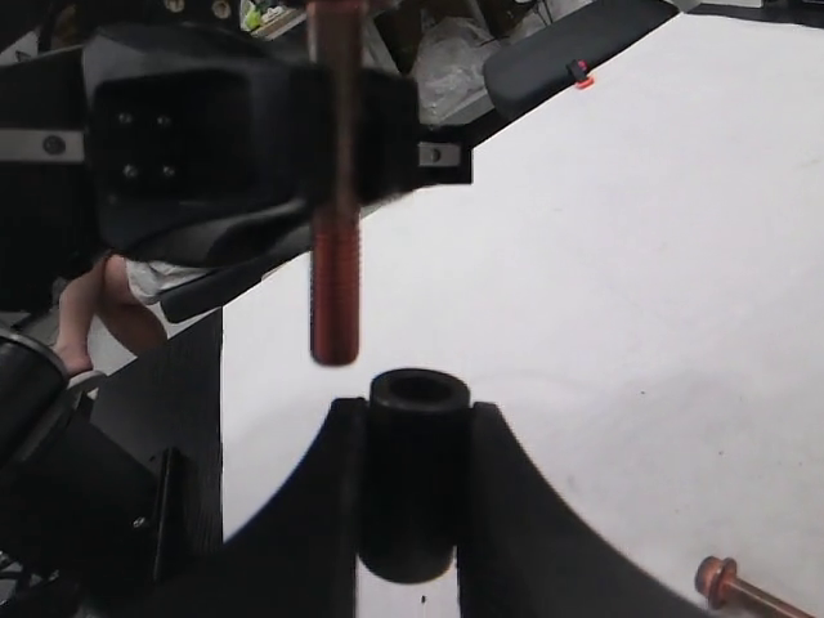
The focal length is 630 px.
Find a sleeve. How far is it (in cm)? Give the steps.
Location: (415, 489)
Edges: (411, 584), (418, 369)
Apparent size = √((418 − 411)² + (584 − 369)²) = 215 px
Actual size ≈ 3.6 cm
Depth = focal length × actual size / apparent size = 630 × 3.6 / 215 = 10.5 cm
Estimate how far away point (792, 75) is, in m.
0.469
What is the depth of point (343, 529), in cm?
8.9
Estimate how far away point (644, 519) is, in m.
0.275
